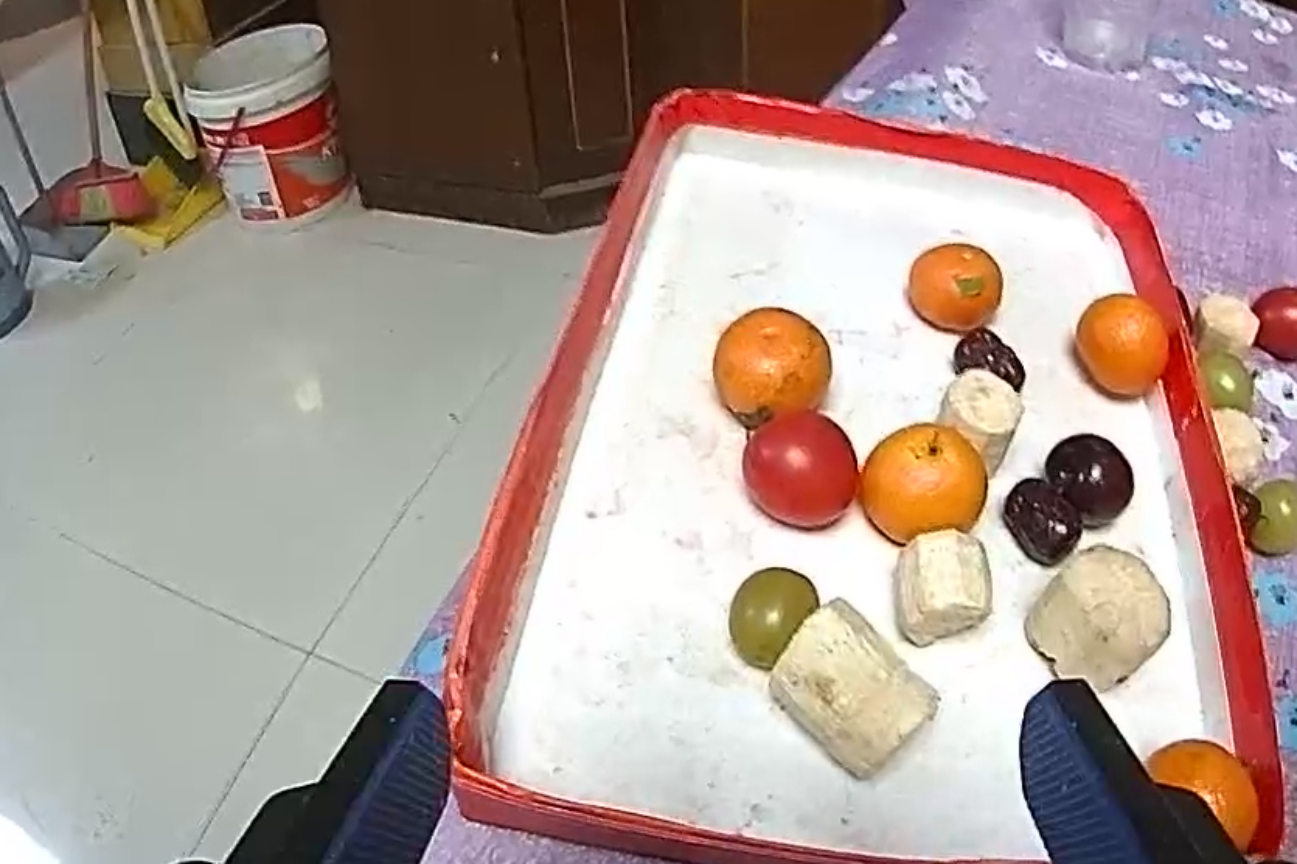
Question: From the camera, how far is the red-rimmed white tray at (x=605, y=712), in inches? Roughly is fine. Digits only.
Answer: 9

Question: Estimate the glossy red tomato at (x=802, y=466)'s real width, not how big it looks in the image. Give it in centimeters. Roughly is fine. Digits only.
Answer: 3

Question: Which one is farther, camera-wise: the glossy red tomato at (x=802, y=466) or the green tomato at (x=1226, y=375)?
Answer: green tomato

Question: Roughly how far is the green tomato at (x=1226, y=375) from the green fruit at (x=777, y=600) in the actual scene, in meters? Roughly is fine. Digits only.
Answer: 0.19

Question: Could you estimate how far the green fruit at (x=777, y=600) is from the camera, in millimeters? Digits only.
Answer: 236

